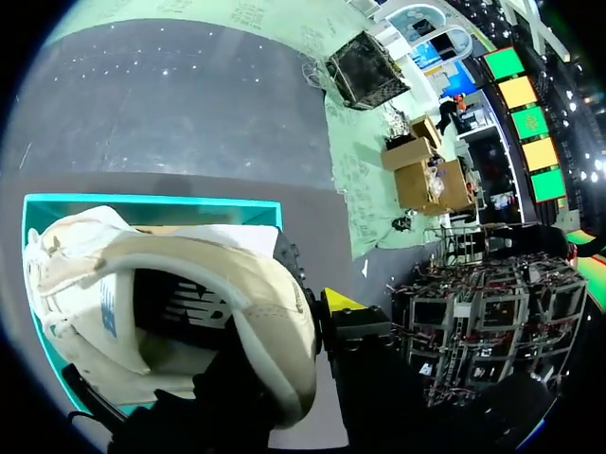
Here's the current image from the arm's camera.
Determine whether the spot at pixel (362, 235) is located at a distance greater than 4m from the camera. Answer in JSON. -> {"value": false}
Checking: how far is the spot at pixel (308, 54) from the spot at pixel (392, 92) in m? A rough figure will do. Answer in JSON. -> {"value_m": 1.1}
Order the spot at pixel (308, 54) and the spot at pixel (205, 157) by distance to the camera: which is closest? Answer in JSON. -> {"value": "spot at pixel (205, 157)"}
